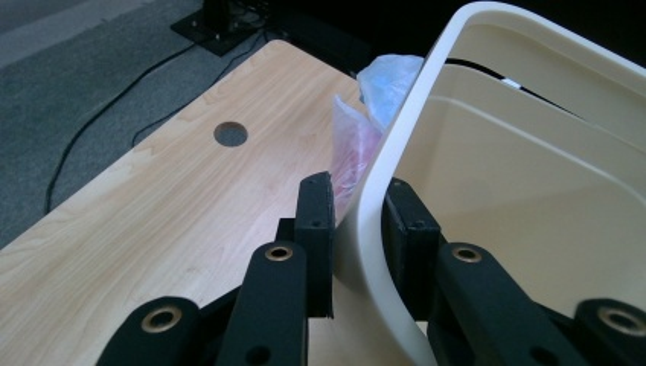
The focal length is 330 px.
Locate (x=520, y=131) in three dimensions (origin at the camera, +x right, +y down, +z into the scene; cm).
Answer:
(12.2, -3.2, 20.3)

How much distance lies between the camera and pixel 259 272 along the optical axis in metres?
0.065

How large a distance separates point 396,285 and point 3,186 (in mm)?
1376

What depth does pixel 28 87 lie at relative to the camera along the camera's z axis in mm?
1224

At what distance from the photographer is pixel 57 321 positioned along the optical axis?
12.89 inches

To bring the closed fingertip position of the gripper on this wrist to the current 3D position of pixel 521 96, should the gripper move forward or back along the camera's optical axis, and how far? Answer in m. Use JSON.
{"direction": "forward", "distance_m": 0.076}

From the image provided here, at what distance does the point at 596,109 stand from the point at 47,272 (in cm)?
49.2

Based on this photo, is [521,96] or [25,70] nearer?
[521,96]

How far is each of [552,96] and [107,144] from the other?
1.336 m

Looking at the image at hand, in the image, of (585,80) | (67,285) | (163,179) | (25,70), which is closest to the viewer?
(585,80)

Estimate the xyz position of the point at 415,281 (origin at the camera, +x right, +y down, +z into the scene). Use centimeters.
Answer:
(2.2, 2.3, 7.7)

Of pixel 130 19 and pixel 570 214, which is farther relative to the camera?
pixel 130 19

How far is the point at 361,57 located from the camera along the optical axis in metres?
1.436

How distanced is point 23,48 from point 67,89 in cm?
29.3

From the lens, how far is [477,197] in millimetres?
228

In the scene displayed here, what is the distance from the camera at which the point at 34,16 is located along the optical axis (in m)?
1.417

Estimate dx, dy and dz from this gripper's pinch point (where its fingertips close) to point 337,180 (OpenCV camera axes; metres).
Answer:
(0.008, -0.010, 0.287)

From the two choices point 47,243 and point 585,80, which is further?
point 47,243

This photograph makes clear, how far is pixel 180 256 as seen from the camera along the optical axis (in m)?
0.386

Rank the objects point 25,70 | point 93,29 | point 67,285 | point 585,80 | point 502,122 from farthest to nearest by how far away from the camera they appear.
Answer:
point 93,29 → point 25,70 → point 67,285 → point 502,122 → point 585,80

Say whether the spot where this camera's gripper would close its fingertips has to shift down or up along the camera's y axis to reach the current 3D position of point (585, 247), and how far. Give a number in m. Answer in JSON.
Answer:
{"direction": "down", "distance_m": 0.036}

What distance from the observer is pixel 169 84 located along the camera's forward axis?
4.509 ft

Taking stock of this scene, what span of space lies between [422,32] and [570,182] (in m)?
1.164

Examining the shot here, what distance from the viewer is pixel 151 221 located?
40.0 centimetres

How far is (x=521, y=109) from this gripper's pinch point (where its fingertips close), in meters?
0.144

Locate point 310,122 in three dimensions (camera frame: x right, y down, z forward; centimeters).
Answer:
(-2.1, -9.9, 54.3)

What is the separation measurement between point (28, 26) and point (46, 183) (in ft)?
2.668
